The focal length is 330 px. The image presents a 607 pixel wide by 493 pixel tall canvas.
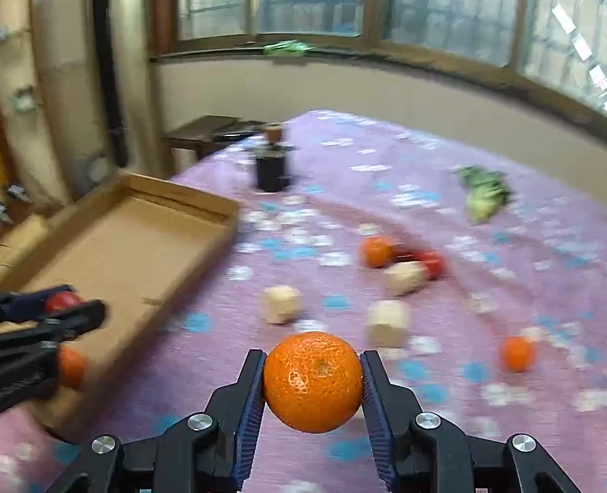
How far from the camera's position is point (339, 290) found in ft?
1.036

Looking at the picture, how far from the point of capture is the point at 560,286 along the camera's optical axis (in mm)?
320

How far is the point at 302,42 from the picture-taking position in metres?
1.412

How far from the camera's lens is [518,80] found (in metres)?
1.004

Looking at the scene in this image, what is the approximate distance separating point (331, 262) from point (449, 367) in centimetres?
16.2

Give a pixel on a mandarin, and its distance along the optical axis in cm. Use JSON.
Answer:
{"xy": [313, 381], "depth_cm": 9.6}

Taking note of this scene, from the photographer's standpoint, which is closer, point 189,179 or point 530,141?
point 189,179

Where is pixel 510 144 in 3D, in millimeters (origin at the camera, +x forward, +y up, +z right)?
(1082, 423, 813)

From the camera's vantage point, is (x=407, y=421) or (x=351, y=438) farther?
(x=351, y=438)

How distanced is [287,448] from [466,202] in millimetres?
428

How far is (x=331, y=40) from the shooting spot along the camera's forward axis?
134.3 cm

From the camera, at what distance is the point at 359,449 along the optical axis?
19.4 centimetres

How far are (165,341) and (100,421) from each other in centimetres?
9.3

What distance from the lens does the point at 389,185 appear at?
488 mm

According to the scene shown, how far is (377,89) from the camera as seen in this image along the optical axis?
1255 mm

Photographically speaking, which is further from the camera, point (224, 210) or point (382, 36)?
point (382, 36)

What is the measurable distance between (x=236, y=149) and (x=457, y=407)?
0.522 m

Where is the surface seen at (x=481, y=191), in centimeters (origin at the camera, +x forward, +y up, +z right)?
(44.7, 8.8, 27.1)
